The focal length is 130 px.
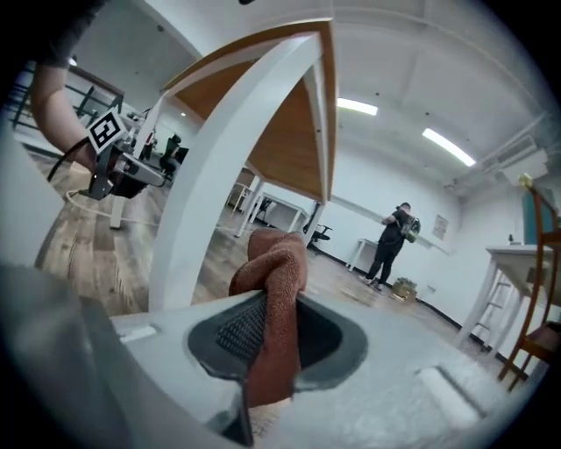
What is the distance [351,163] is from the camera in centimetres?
298.1

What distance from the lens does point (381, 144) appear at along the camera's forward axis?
2403 mm

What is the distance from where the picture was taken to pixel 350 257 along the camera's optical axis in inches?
116.26

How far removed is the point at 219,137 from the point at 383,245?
8.736ft

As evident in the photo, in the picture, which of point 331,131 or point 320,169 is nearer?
point 331,131

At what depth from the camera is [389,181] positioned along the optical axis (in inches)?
103.54

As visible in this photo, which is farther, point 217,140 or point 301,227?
point 301,227

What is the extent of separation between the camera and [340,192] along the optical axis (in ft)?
10.081

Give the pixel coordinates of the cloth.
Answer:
(274, 293)

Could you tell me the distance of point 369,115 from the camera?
206.1 cm

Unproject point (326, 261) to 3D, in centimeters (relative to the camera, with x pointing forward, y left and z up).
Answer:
(244.6, -85.4, -67.9)

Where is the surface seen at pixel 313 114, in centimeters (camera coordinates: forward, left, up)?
(28.4, -8.2, 29.8)

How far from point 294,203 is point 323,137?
3172 millimetres

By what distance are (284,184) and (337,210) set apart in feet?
7.492

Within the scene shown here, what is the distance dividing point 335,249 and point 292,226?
1.359 metres

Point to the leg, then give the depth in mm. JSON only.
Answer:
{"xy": [214, 175], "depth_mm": 133}

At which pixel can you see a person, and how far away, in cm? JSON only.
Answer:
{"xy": [390, 242], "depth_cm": 189.8}

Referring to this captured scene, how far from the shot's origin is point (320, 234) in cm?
270.9

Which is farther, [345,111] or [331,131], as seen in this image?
[345,111]

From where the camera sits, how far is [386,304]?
48.32 inches
